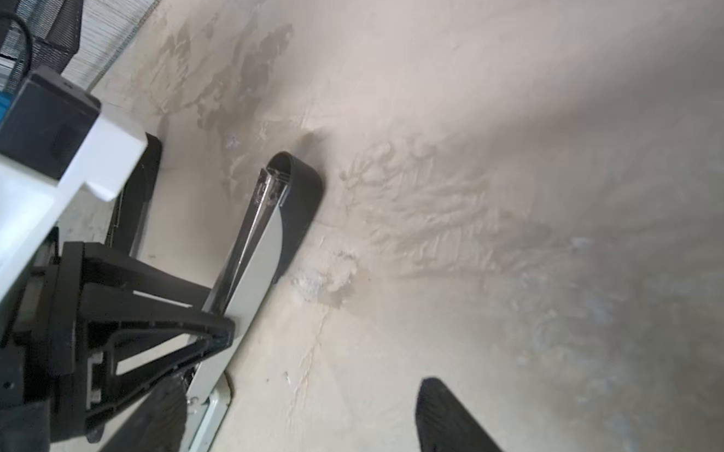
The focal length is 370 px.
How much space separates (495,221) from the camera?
0.488 feet

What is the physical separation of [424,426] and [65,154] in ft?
0.472

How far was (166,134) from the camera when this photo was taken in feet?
1.139

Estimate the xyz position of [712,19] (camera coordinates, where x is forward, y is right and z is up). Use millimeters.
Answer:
(120, 99, 57)

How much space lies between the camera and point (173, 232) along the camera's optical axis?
0.305 metres

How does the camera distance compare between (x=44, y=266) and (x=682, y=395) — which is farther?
(x=44, y=266)

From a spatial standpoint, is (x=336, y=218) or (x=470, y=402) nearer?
(x=470, y=402)

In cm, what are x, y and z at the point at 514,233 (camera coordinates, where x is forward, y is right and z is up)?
(14.4, 5.3, -0.2)

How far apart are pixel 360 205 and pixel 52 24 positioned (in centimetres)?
57.0

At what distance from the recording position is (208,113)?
0.297 metres

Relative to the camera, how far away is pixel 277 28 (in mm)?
251

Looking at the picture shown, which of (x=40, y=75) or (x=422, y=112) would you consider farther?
(x=422, y=112)

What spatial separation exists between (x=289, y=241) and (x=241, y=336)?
61 millimetres

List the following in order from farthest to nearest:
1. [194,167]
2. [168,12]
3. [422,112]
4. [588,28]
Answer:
[168,12] → [194,167] → [422,112] → [588,28]

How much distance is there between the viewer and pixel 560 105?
14.0 cm

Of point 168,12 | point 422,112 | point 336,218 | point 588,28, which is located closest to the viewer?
point 588,28

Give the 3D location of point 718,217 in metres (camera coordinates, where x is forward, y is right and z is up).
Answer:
(0.116, 0.093, 0.003)

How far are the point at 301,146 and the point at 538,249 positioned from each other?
0.443 feet

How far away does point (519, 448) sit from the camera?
0.446ft

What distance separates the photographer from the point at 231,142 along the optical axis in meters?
0.267

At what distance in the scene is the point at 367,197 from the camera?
0.185m

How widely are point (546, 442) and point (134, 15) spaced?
2.105ft

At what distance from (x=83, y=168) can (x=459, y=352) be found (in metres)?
0.157
